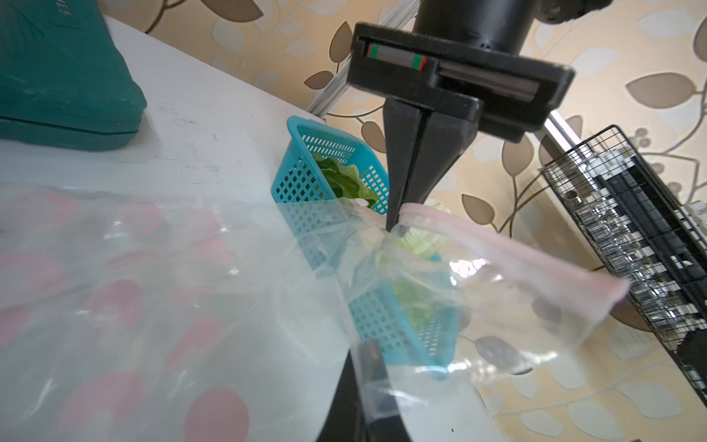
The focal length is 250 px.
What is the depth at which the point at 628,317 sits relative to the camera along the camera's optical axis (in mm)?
479

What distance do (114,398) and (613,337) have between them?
0.76 meters

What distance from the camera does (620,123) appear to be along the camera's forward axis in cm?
45.7

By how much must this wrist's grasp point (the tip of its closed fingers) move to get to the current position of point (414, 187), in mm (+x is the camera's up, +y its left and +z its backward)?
(67, -32, -53)

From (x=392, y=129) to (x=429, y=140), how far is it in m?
0.02

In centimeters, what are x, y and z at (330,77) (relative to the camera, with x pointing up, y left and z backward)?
(35.6, 7.7, -67.9)

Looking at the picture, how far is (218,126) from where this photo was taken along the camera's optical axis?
1.212 ft

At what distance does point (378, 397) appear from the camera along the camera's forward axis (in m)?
0.07

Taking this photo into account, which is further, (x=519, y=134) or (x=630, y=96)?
(x=630, y=96)

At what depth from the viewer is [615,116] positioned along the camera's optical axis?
46.0cm

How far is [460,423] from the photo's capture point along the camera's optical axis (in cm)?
44.4

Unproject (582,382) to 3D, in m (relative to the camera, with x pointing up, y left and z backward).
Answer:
(-0.331, -0.475, -0.526)

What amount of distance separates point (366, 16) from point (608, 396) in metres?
0.94

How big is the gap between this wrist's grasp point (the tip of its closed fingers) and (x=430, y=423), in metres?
0.39

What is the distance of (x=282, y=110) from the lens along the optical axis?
22.37 inches

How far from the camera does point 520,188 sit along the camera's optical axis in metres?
0.53

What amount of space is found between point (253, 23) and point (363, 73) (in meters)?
0.49

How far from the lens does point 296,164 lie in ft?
1.09

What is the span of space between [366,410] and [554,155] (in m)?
0.57

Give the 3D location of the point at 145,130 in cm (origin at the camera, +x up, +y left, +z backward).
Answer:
(8.8, 23.4, -27.1)

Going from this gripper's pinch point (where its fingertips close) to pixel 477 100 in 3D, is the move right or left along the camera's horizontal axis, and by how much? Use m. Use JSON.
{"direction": "right", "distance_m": 0.055}

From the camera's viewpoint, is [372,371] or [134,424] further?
[134,424]

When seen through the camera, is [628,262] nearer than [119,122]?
No

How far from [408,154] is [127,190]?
252 millimetres

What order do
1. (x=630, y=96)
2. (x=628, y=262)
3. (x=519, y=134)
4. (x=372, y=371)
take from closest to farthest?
(x=372, y=371)
(x=519, y=134)
(x=628, y=262)
(x=630, y=96)

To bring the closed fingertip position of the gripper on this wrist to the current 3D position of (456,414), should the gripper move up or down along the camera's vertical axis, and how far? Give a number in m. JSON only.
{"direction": "down", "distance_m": 0.283}

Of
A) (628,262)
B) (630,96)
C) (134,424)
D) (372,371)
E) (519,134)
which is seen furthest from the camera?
(630,96)
